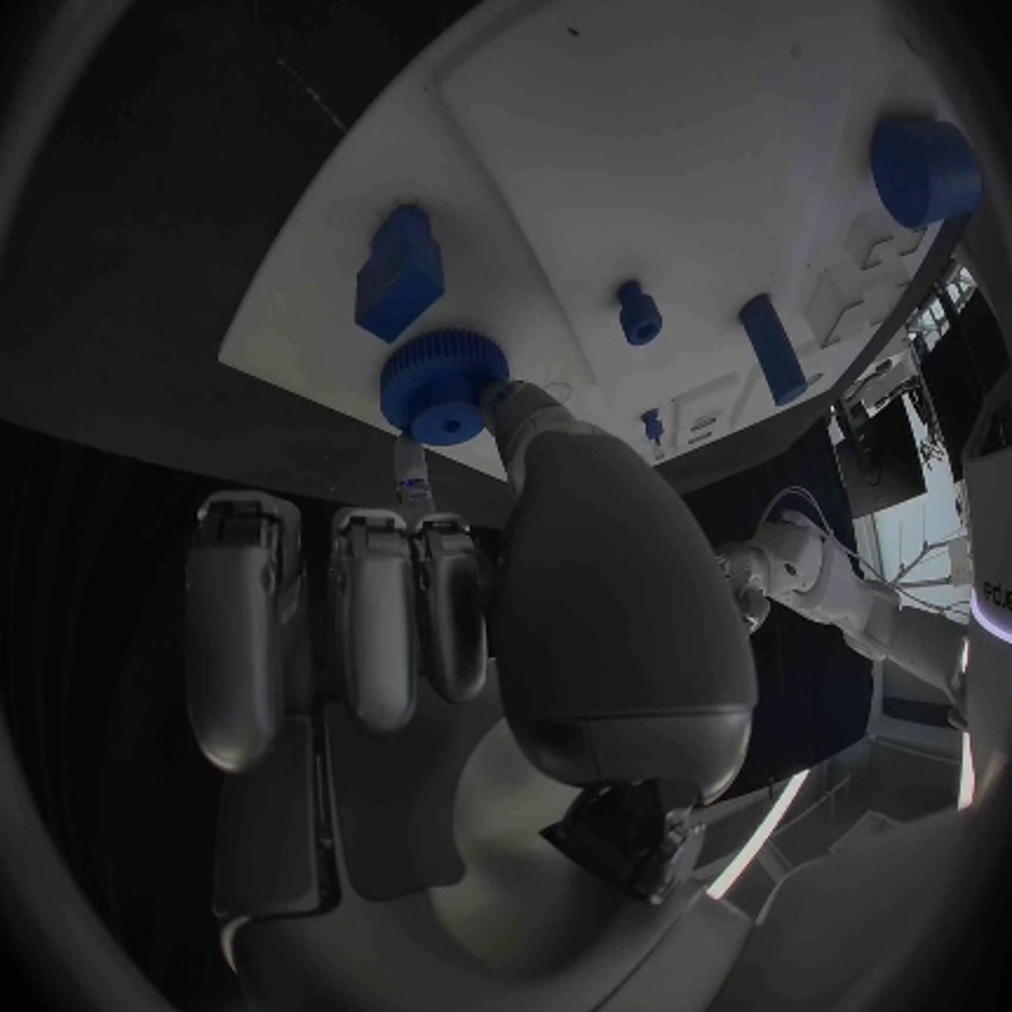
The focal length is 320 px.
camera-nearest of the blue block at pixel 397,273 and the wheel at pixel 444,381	blue block
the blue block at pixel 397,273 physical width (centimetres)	2.5
